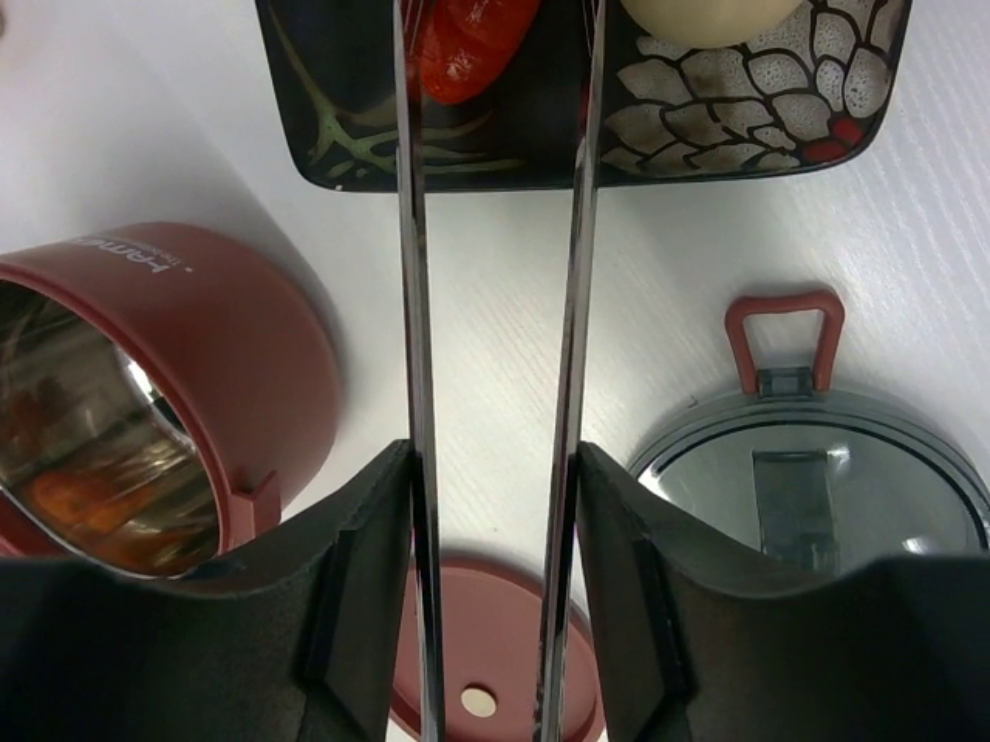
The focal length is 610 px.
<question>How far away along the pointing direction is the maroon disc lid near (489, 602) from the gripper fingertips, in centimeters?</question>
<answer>3.2 cm.</answer>
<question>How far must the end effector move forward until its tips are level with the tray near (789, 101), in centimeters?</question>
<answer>9.0 cm.</answer>
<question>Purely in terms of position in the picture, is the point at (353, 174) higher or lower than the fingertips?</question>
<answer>Higher.</answer>
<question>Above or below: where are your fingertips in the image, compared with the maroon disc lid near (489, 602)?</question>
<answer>Above.</answer>
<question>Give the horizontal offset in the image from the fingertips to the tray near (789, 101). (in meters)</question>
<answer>0.085 m right.</answer>
